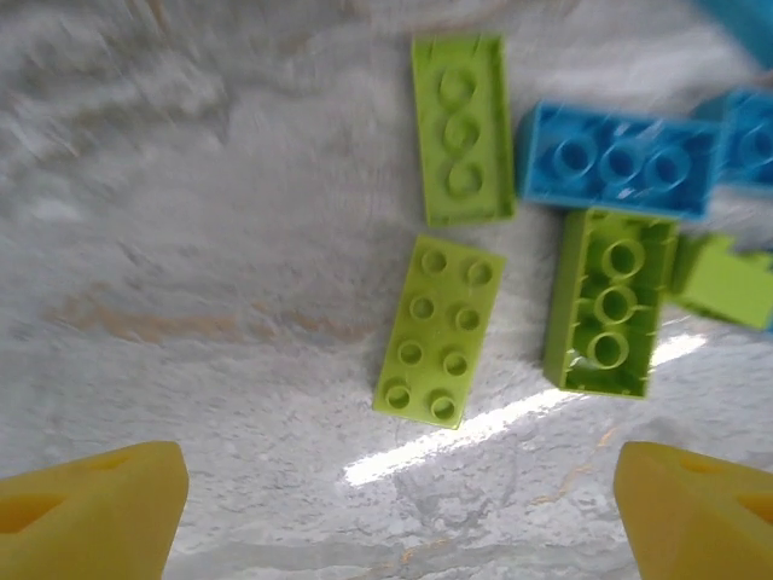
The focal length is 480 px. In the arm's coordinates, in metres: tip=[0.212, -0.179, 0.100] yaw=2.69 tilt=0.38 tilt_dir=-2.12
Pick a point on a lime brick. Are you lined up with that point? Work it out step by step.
Lime brick: pixel (610, 286)
Going straight down, the gripper lands at: (391, 377)
Offset right in the image ≈ 0.076 m
Offset up in the image ≈ 0.032 m
Image right, in the arm's axes = (cos(yaw), sin(yaw)) = (cos(2.69), sin(2.69)) = (-0.900, 0.436)
Image up, in the arm's axes = (-sin(yaw), cos(yaw)) = (-0.436, -0.900)
Move = offset right × image right + offset up × image up = 0.076 × (-0.900, 0.436) + 0.032 × (-0.436, -0.900) = (-0.082, 0.004) m
Goal = tip + move = (0.212, -0.179) + (-0.082, 0.004) = (0.130, -0.175) m
Length of the move = √((-0.082)² + 0.004²) = 0.082 m
Lined up (within 0.02 m)? 0.082 ≥ 0.02, so no
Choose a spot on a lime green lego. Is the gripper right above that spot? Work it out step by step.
Lime green lego: pixel (452, 283)
Going straight down, the gripper lands at: (391, 377)
Offset right in the image ≈ 0.022 m
Offset up in the image ≈ 0.033 m
Image right, in the arm's axes = (cos(yaw), sin(yaw)) = (cos(2.69), sin(2.69)) = (-0.900, 0.436)
Image up, in the arm's axes = (-sin(yaw), cos(yaw)) = (-0.436, -0.900)
Move = offset right × image right + offset up × image up = 0.022 × (-0.900, 0.436) + 0.033 × (-0.436, -0.900) = (-0.034, -0.020) m
Goal = tip + move = (0.212, -0.179) + (-0.034, -0.020) = (0.178, -0.199) m
Length of the move = √((-0.034)² + (-0.020)²) = 0.039 m
Lined up (within 0.02 m)? 0.039 ≥ 0.02, so no
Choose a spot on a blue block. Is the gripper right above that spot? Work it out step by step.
Blue block: pixel (583, 157)
Going straight down, the gripper lands at: (391, 377)
Offset right in the image ≈ 0.066 m
Offset up in the image ≈ 0.075 m
Image right, in the arm's axes = (cos(yaw), sin(yaw)) = (cos(2.69), sin(2.69)) = (-0.900, 0.436)
Image up, in the arm's axes = (-sin(yaw), cos(yaw)) = (-0.436, -0.900)
Move = offset right × image right + offset up × image up = 0.066 × (-0.900, 0.436) + 0.075 × (-0.436, -0.900) = (-0.092, -0.039) m
Goal = tip + move = (0.212, -0.179) + (-0.092, -0.039) = (0.120, -0.218) m
Length of the move = √((-0.092)² + (-0.039)²) = 0.100 m
Lined up (within 0.02 m)? 0.100 ≥ 0.02, so no
